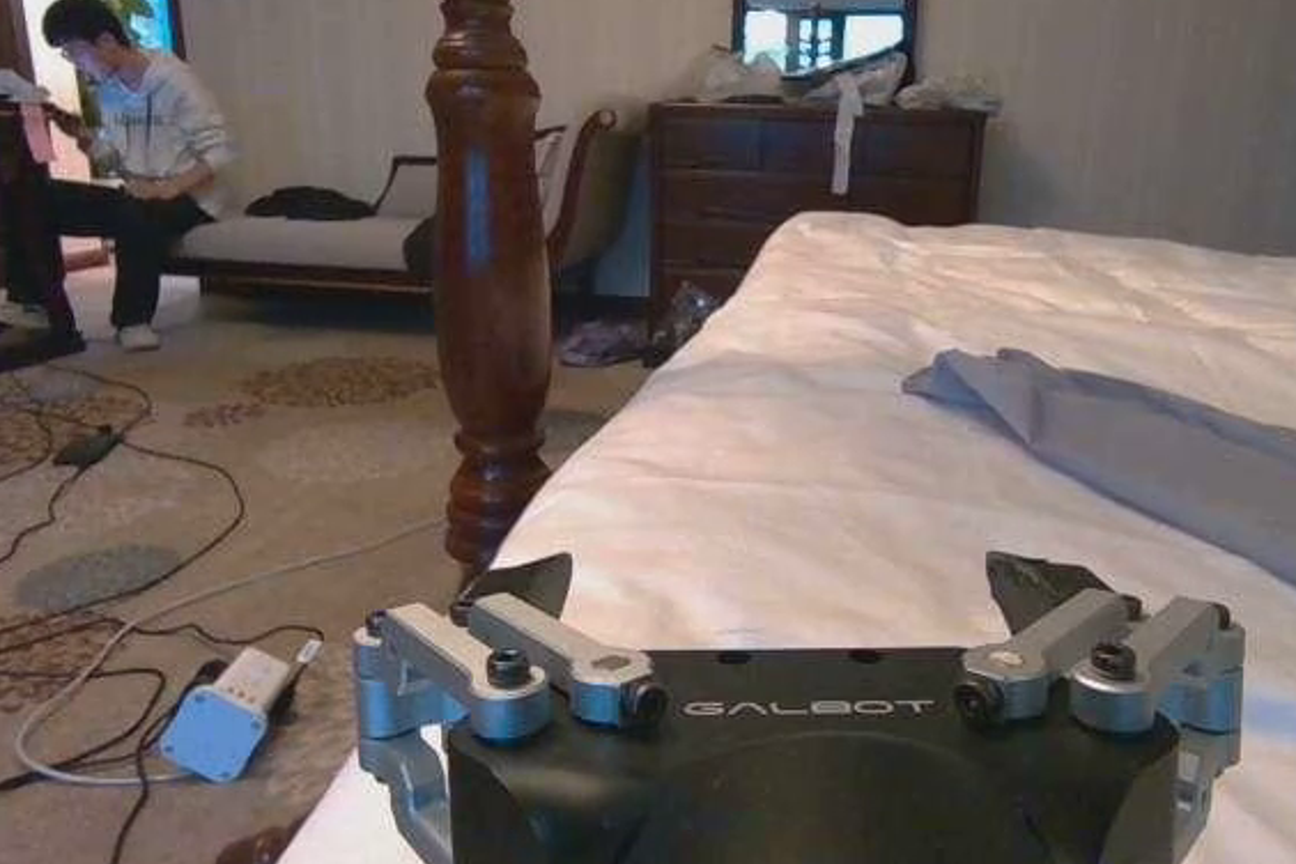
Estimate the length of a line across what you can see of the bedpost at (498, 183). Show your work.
True size ≈ 7.4 cm
Edge pixels: (439, 186), (533, 182)
Apparent size = sqrt((533 - 439)^2 + (186 - 182)^2) = 94 px
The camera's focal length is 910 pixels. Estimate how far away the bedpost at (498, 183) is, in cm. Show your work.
Depth = focal length * true size / apparent size = 910 * 7.4 / 94 = 71.6 cm
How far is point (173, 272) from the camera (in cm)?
330.2
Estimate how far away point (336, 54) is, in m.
3.775
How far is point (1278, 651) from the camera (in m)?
0.323
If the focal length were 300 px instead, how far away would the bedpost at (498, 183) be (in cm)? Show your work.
Depth = focal length * true size / apparent size = 300 * 7.4 / 94 = 23.6 cm
